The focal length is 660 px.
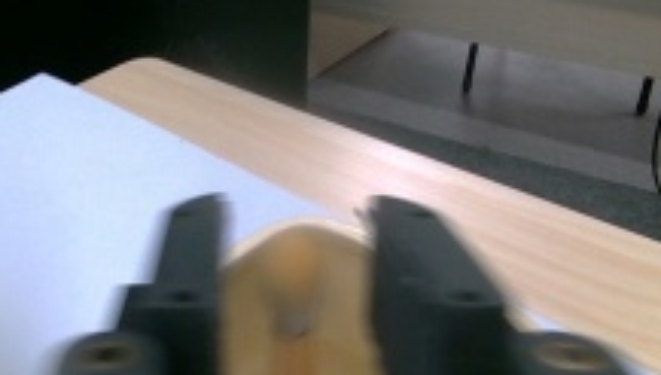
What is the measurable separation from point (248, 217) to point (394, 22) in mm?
1312

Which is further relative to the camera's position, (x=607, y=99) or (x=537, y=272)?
(x=607, y=99)

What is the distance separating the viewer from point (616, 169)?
59.57 inches

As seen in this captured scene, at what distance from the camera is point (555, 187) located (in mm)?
1473

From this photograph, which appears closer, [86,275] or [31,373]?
[31,373]

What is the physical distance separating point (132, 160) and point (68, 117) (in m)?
0.089

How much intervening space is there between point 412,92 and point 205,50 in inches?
30.88

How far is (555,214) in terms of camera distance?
38.2 centimetres

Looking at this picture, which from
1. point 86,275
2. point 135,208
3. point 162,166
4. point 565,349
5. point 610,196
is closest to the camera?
point 565,349

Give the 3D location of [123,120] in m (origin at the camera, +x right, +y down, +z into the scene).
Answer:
(-0.147, -0.048, 0.456)

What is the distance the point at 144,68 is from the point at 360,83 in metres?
1.353

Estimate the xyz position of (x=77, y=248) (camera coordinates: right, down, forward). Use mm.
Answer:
(-138, 33, 344)

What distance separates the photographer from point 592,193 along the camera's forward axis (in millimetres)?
1448

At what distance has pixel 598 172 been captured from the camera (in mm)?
1504

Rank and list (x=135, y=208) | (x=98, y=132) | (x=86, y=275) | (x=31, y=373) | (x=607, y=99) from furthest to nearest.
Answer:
(x=607, y=99)
(x=98, y=132)
(x=135, y=208)
(x=86, y=275)
(x=31, y=373)

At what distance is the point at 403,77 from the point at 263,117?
1.459 m

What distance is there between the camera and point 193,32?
114.5 cm

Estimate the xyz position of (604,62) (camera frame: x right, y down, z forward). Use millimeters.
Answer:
(517, -238, 1357)

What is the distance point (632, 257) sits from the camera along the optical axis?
1.149ft

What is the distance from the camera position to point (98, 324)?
297 mm

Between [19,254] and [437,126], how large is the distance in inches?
56.27

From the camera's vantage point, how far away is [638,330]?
31.1 centimetres

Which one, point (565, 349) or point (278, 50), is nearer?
point (565, 349)
